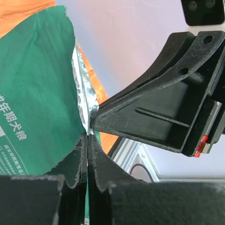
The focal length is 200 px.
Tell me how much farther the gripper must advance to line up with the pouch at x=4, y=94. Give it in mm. 31 millimeters
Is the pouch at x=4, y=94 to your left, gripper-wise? Yes
